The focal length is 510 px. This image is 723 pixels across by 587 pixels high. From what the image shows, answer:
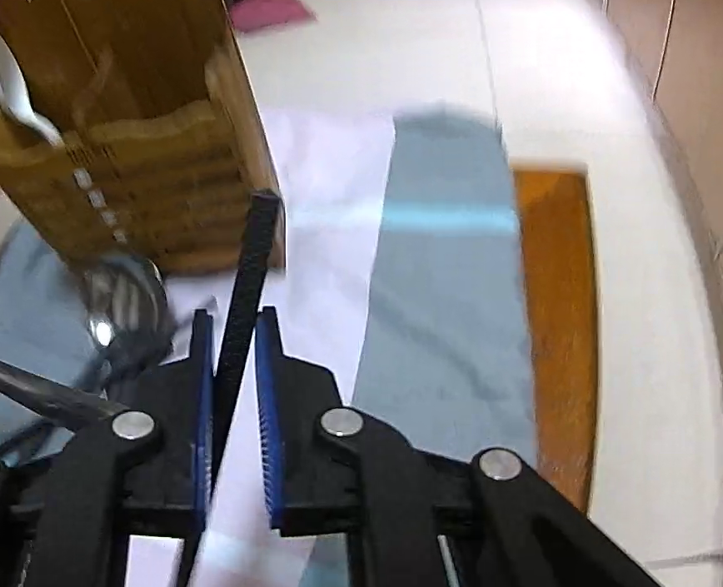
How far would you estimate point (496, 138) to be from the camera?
33.8cm

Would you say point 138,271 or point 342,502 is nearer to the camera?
point 342,502

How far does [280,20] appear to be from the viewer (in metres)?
1.338

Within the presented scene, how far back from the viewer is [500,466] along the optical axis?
0.250 ft

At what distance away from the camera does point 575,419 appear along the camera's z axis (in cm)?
24.6

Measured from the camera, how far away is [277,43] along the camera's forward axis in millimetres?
1269

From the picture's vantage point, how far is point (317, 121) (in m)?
0.389

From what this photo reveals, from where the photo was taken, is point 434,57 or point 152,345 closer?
point 152,345

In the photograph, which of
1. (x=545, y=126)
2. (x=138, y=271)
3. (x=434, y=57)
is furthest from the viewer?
(x=434, y=57)

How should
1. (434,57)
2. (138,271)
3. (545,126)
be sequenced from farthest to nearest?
(434,57) → (545,126) → (138,271)

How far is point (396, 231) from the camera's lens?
12.30 inches

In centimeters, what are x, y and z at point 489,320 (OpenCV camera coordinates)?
(6.9, 1.6, 27.1)

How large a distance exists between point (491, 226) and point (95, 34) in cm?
25.2

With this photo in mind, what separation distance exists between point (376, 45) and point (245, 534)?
4.112 ft

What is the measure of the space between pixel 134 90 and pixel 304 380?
0.746 ft

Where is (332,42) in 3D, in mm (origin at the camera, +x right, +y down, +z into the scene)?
(-56, -658, 1246)

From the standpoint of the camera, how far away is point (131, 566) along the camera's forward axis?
0.699 ft

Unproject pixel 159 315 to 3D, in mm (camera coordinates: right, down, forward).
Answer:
(-113, 14, 276)

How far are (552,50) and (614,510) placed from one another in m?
1.055

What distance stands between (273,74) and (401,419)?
3.710 ft

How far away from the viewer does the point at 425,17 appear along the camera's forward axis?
1.289 metres

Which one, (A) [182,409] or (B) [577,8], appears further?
(B) [577,8]

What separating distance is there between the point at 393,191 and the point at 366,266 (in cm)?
5.9
